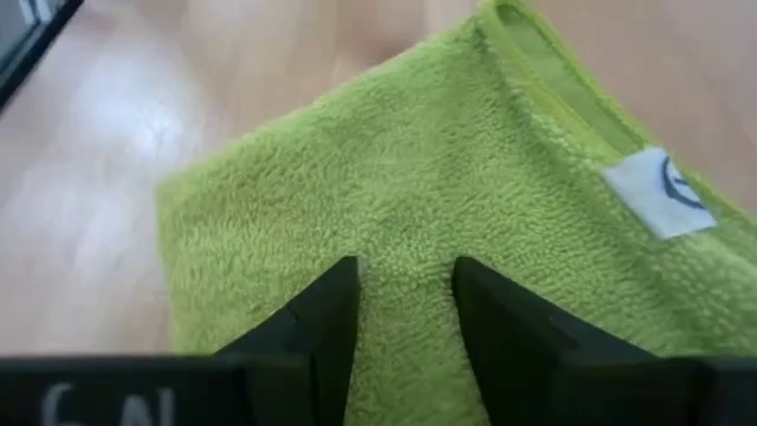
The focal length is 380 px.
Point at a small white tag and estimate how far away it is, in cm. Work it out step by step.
Position in the image: (645, 179)
Edges: (637, 214), (683, 179)
Apparent size = sqrt((683 - 637)**2 + (214 - 179)**2) = 58 px
Real size ~ 1.6 cm
Distance = focal length * real size / apparent size = 380 * 1.6 / 58 = 10.5 cm
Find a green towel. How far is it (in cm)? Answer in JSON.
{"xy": [434, 166], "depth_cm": 12.6}
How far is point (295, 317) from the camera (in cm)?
7.0
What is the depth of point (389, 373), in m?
0.10
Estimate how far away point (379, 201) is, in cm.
12.2
